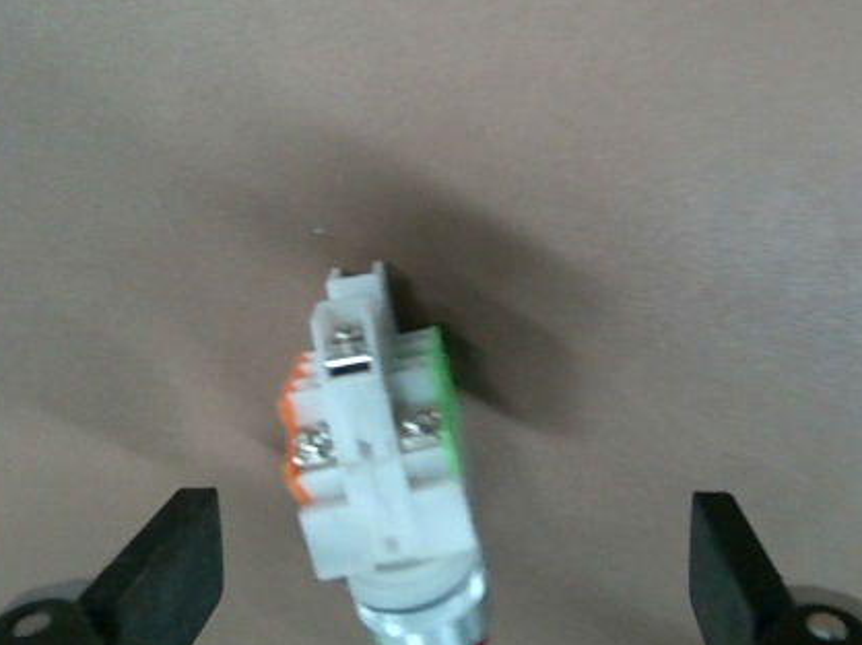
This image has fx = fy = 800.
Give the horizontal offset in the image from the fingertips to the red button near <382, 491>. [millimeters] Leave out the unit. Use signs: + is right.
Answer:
-12
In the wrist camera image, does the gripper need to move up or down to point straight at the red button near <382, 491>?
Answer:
up
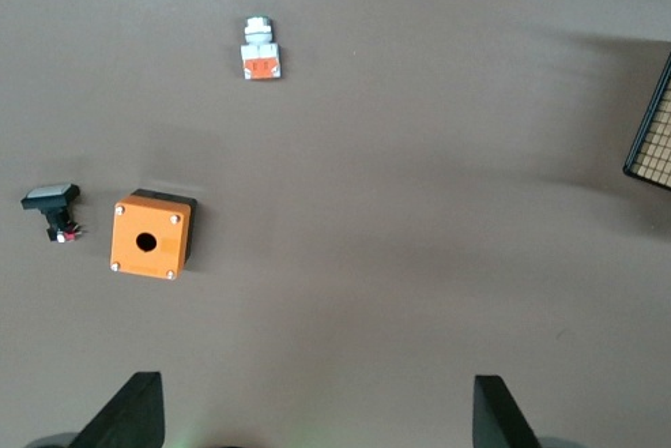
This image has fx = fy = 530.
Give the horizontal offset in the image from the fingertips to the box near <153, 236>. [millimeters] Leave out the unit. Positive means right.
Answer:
-201
